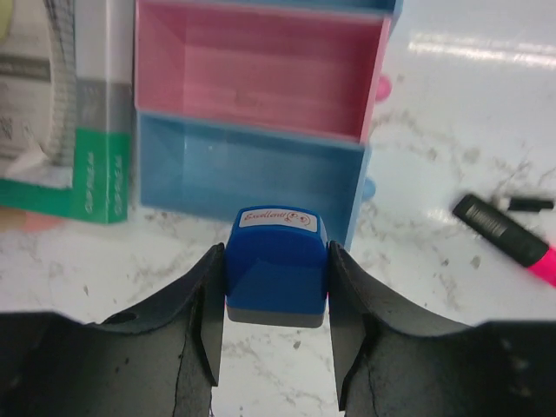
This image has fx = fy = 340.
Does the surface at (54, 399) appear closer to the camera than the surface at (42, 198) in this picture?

Yep.

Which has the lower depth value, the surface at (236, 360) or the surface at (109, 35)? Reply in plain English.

It's the surface at (109, 35).

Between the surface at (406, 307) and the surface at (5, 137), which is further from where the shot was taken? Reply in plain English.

My answer is the surface at (5, 137).

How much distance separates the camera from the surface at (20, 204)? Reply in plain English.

It's 31.5 centimetres away.

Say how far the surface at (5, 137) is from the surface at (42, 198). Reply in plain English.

approx 6.0 centimetres

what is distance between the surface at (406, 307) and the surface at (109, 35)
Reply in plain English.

I'd say 29.9 centimetres.

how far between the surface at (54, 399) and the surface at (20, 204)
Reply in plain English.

I'd say 35.3 centimetres.

